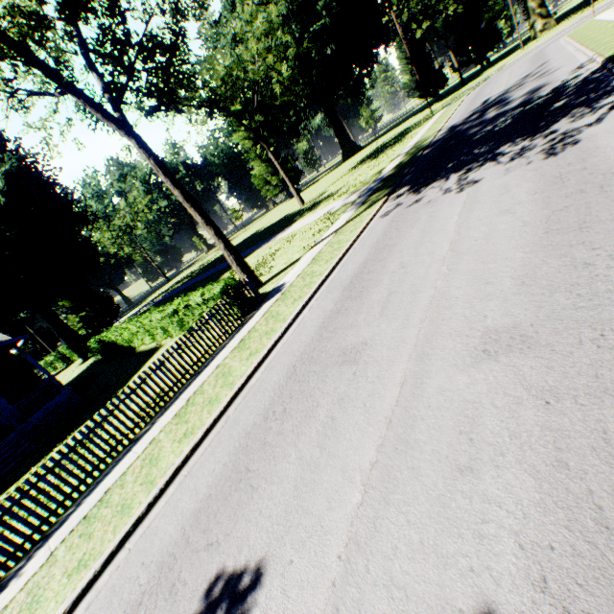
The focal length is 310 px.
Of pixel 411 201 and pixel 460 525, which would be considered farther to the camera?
pixel 411 201

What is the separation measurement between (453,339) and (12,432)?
21.6 meters

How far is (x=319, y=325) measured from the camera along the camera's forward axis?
826 centimetres

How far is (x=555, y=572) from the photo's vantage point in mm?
2371

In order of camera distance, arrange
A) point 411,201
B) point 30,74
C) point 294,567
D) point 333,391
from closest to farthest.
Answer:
point 294,567 → point 333,391 → point 411,201 → point 30,74

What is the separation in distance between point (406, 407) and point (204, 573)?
3.52 meters

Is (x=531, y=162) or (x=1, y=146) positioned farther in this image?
(x=1, y=146)

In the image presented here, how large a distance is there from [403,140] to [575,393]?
3857 cm

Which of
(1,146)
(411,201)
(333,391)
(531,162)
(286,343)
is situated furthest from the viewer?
(1,146)

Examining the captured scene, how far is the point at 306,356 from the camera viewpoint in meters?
7.32

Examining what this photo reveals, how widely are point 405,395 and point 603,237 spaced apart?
4.16 m

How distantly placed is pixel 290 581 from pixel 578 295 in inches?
207

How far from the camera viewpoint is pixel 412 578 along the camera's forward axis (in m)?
2.83

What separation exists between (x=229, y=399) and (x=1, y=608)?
17.9ft

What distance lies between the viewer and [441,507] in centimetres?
316

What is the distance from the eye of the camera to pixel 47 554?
642 cm

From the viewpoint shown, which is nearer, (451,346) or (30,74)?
(451,346)

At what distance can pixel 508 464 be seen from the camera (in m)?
3.13

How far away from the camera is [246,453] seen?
223 inches

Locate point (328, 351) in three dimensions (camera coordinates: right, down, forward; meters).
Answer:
(0.49, 1.01, 6.92)

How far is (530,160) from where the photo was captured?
938 centimetres

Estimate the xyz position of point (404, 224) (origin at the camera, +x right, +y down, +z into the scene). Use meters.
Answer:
(3.51, -2.96, 11.08)

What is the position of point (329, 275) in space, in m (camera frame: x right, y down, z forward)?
(0.82, -1.14, 11.20)
